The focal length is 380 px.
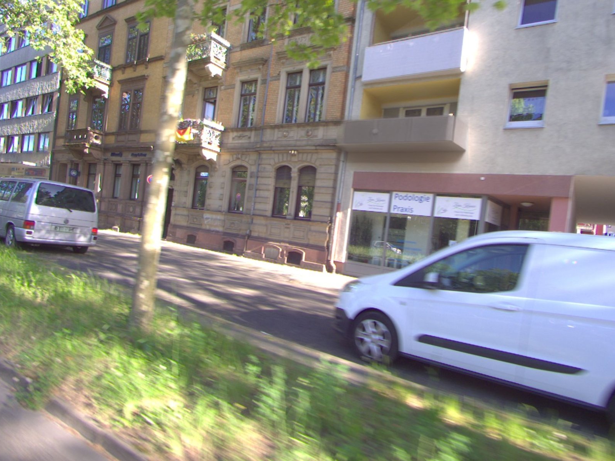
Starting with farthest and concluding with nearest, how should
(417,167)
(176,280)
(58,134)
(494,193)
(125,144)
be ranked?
(58,134) → (125,144) → (417,167) → (494,193) → (176,280)

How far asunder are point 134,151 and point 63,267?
15906 mm

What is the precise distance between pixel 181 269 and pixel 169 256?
147 inches

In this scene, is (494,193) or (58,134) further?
(58,134)

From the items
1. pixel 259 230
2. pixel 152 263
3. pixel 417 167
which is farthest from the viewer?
pixel 259 230

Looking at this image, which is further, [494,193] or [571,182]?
[494,193]

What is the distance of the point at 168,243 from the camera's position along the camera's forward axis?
62.0 feet

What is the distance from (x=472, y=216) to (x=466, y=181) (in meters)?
1.07

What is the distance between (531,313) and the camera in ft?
11.1

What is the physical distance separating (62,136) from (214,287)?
995 inches

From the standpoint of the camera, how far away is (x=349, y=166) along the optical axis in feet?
45.3

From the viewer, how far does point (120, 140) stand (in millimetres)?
22790

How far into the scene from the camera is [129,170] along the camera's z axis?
73.6ft

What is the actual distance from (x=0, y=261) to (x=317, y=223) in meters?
9.44

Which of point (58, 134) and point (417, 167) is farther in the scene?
point (58, 134)

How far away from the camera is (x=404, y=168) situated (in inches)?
497

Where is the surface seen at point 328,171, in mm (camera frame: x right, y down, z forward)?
(785, -2144, 14329)

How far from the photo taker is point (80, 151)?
81.7ft

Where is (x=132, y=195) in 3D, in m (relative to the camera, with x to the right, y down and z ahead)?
(-10.25, -1.95, 22.71)

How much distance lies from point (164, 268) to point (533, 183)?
10.5m

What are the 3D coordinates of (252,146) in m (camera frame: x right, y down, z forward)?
(-2.38, -3.48, 16.71)

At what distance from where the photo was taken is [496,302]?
11.8 feet

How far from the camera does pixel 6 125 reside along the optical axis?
107ft
